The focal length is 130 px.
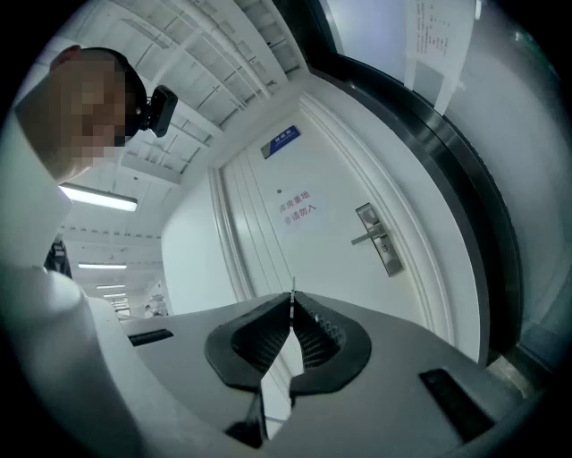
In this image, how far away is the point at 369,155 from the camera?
0.530 m

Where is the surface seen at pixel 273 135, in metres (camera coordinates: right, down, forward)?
(-0.109, -0.669, 0.876)

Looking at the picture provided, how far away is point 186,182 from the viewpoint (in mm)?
1339

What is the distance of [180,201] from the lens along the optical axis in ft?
4.295

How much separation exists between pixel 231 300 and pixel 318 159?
1.011 metres

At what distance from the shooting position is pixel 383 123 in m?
0.530

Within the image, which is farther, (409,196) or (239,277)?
(239,277)

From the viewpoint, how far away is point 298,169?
0.739m

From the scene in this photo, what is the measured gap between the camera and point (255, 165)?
2.927 feet

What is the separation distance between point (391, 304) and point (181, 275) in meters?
1.632

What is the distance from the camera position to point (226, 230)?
2.842ft

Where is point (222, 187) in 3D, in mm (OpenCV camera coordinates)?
(-514, -313, 987)

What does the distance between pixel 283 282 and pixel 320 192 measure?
496mm

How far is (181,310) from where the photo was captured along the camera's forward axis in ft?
3.457

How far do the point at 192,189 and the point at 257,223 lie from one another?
995 mm

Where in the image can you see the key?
(292, 291)

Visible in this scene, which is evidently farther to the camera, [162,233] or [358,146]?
[162,233]

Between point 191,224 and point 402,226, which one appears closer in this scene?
point 402,226
